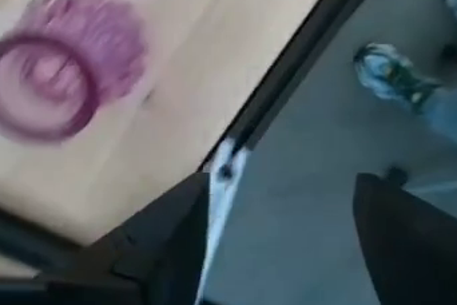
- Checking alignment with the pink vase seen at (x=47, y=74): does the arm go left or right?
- left
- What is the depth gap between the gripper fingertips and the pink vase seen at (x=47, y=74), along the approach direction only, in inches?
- approximately 1.6 in
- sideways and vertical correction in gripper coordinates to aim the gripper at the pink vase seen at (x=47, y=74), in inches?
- left by 3.0 in, up by 0.8 in
